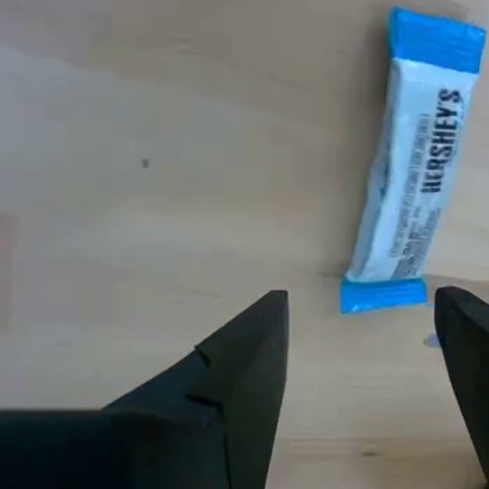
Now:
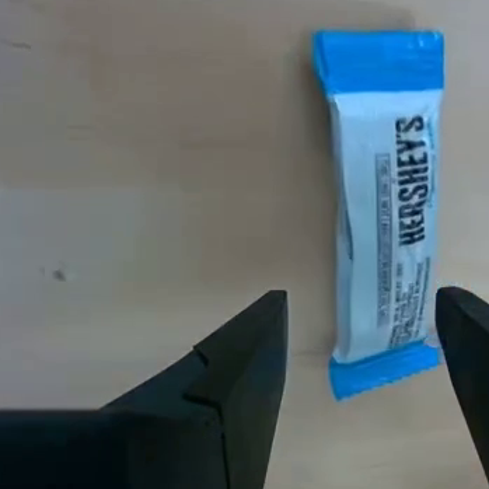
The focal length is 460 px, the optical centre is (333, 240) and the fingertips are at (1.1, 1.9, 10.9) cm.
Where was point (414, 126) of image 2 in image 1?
[452, 98]
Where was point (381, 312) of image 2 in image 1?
[395, 244]
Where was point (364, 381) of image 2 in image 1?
[367, 303]
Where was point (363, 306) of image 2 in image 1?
[382, 236]
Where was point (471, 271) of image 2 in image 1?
[468, 232]
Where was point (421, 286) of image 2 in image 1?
[429, 230]
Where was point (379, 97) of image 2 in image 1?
[431, 68]
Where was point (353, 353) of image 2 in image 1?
[364, 275]
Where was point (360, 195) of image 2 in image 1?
[401, 143]
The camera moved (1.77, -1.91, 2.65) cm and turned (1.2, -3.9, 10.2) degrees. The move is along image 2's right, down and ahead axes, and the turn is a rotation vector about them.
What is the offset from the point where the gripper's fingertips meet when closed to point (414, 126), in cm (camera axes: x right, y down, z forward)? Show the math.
In image 1: (452, 98)
Lens distortion: small
With the camera's turn undone = (452, 98) rotated by (-1.2, 3.9, -10.2) degrees = (458, 84)
Shift in x = 458 - 414 = 44 px
Pixels from centre = 458 - 333 = 125 px
Depth = (focal length * move right - pixels from centre * move ahead) / shift = (460 * 1.77 - 125 * 2.65) / 44 = (814.2 - 331.25) / 44 = 482.95 / 44 = 11.0 cm
Right of the camera = (x - centre x) * depth / focal length = (414 - 333) * 11.0 / 460 = 1.9 cm
Down from the camera = (y - centre y) * depth / focal length = (126 - 240) * 11.0 / 460 = -2.7 cm
Offset = (right, down, depth) - fingertips = (1.9, -2.7, 11.0) - (1.1, 1.9, 10.9) = (0.8, -4.6, 0.1) cm
Is that point where the fingertips would close? no
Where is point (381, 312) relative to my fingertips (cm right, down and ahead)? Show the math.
In image 1: (395, 244)
Lens distortion: small
With the camera's turn undone = (395, 244) rotated by (-1.2, 3.9, -10.2) degrees = (428, 240)
Shift in y = 240 - 312 = -72 px
Pixels from centre = 240 - 240 = 0 px
Depth = (focal length * move down - pixels from centre * move ahead) / shift = (460 * (-1.91) - 0 * 2.65) / (-72) = (-878.6 - 0) / (-72) = -878.6 / (-72) = 12.2 cm
Right of the camera = (x - centre x) * depth / focal length = (381 - 333) * 12.2 / 460 = 1.3 cm
Down from the camera = (y - centre y) * depth / focal length = (312 - 240) * 12.2 / 460 = 1.9 cm
Offset = (right, down, depth) - fingertips = (1.3, 1.9, 12.2) - (1.1, 1.9, 10.9) = (0.2, 0.0, 1.3) cm
Is that point where the fingertips would close? maybe
